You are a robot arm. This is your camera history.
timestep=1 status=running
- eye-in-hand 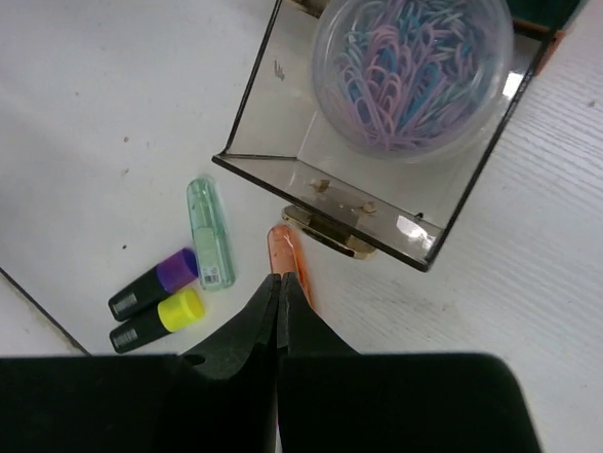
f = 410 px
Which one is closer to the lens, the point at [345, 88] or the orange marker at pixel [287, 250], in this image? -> the point at [345, 88]
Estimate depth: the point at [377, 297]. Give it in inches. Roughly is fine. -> about 10 inches
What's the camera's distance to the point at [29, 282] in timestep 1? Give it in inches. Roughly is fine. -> about 16 inches
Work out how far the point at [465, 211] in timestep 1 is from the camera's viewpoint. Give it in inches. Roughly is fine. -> about 9 inches
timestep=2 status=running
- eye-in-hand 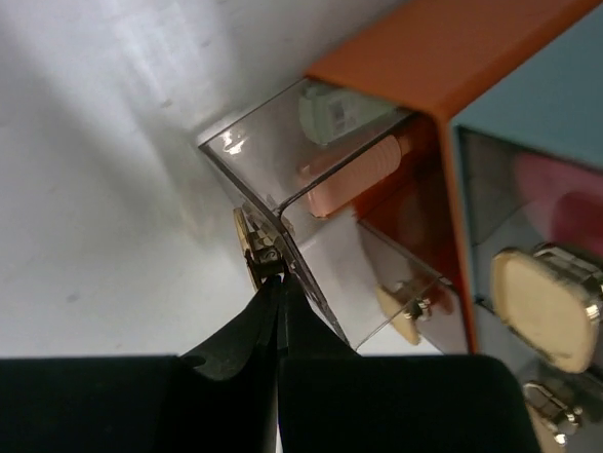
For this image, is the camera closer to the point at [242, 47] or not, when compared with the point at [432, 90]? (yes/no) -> no
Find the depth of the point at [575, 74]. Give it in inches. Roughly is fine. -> about 4 inches
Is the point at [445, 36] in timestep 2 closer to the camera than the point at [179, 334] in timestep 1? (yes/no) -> yes
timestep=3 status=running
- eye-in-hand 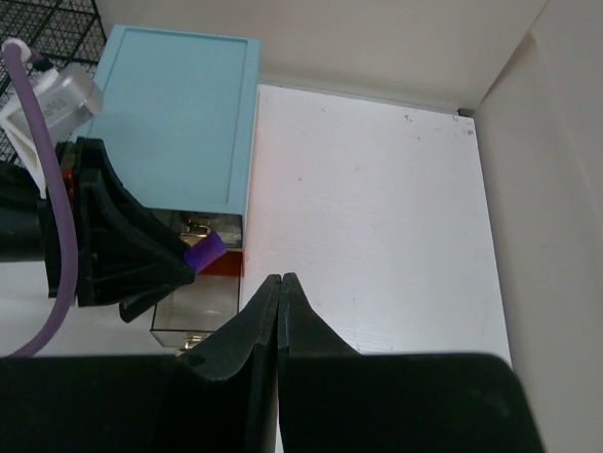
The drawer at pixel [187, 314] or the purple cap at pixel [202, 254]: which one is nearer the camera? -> the purple cap
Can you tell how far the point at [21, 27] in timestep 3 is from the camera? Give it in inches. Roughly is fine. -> about 23 inches
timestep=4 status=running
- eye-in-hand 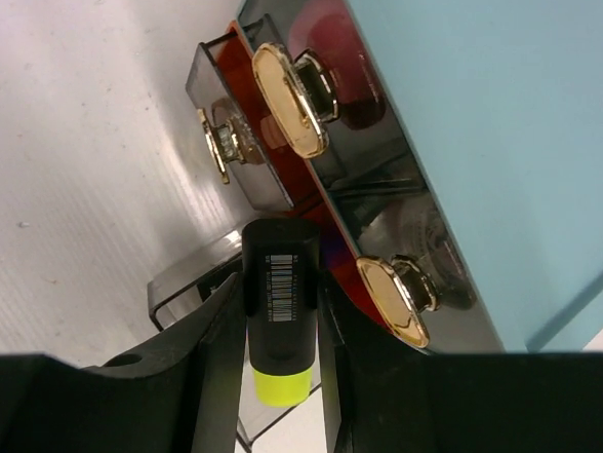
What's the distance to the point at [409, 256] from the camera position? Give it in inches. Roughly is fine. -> about 6 inches
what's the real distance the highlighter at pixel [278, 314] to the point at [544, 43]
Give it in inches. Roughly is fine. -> about 5 inches
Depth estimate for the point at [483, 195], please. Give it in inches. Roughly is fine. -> about 5 inches
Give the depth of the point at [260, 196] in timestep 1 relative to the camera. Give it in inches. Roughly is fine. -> about 12 inches
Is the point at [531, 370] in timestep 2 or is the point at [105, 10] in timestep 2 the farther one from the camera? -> the point at [531, 370] in timestep 2
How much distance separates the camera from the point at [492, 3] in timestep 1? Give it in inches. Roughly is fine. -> about 5 inches
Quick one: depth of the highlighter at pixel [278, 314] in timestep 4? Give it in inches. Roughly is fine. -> about 5 inches
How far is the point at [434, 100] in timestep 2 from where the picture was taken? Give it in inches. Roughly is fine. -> about 4 inches
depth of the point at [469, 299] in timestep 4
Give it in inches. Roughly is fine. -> about 5 inches
